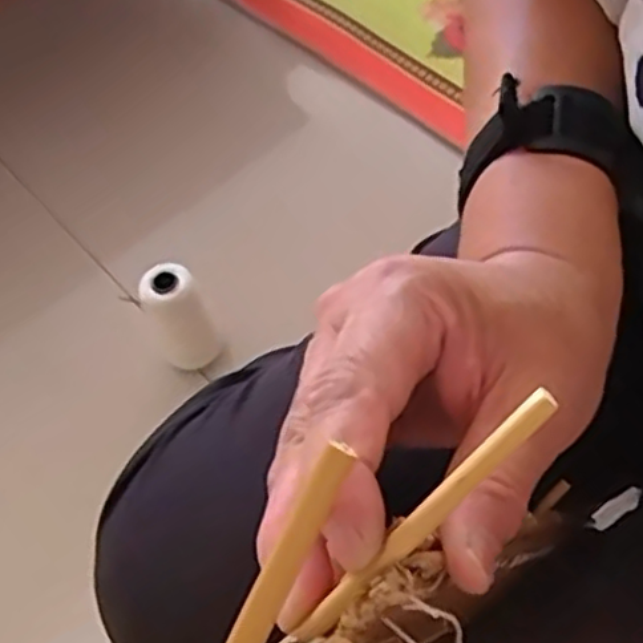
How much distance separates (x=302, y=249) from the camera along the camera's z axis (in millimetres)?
1206

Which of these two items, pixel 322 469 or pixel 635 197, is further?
pixel 635 197

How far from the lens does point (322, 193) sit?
1.212 m

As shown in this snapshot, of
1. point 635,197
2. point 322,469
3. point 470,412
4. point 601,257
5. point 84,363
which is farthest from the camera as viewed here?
point 84,363

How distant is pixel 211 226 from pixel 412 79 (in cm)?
34.0

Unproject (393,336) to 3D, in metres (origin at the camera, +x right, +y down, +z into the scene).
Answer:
(0.017, 0.004, 0.201)

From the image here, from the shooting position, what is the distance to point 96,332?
1118mm

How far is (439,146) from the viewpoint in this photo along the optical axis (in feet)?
3.968

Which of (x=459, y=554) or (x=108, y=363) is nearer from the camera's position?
(x=459, y=554)

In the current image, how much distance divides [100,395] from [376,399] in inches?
38.94

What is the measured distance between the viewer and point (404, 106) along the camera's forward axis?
1206 mm

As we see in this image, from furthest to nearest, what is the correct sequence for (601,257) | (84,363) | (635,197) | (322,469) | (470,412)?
(84,363)
(635,197)
(601,257)
(470,412)
(322,469)

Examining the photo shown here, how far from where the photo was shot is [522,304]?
22.6 cm

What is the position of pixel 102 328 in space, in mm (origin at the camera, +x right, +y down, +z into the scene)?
(-283, 11, 1120)

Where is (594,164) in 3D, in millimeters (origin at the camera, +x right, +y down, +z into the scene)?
(97, -56, 299)

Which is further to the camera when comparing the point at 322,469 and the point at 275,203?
the point at 275,203

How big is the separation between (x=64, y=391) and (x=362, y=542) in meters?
0.987

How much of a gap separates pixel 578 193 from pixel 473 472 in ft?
0.468

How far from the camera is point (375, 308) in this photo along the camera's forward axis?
21.0 cm

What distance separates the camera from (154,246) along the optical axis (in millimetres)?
1151

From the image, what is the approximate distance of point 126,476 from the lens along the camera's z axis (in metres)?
0.316

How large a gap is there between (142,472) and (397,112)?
976 millimetres

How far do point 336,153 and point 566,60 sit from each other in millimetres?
861
